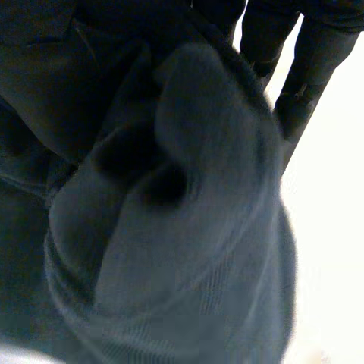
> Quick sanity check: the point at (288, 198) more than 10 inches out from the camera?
yes
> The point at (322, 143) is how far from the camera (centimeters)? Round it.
53 centimeters
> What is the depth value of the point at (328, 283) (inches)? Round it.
19 inches
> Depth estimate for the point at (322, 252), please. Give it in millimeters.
491 millimeters
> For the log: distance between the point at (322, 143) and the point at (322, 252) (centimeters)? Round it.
19 centimeters
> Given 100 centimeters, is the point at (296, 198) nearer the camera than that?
yes
